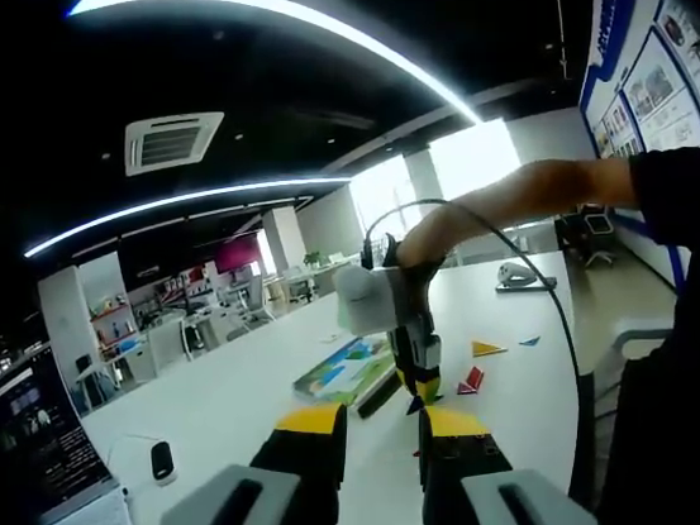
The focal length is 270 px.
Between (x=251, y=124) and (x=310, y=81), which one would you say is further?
(x=251, y=124)

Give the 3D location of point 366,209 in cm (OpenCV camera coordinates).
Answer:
(31.9, -106.1, 525.5)

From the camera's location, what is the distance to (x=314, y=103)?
2710mm

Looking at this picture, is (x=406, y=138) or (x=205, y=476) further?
(x=406, y=138)

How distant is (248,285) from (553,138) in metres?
4.80

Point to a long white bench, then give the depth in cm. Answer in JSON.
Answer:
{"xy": [253, 391], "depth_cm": 50.2}

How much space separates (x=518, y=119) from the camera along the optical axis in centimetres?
318.9

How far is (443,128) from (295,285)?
3.87 m

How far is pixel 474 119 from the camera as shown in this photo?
3.41 metres

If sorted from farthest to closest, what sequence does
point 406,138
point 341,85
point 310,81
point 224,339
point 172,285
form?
point 172,285, point 406,138, point 224,339, point 341,85, point 310,81

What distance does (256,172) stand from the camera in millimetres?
3960

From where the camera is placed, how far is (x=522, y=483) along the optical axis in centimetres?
4.5

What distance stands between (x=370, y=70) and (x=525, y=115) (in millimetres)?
2674

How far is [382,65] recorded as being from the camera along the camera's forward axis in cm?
227.5

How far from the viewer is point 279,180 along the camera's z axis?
4.33 meters

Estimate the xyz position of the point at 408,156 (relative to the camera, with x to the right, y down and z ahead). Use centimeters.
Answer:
(101.7, -194.4, 449.8)

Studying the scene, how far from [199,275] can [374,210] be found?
4.03 m

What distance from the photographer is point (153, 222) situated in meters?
3.97

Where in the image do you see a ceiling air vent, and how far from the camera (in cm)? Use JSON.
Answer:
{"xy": [172, 141], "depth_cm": 190.4}
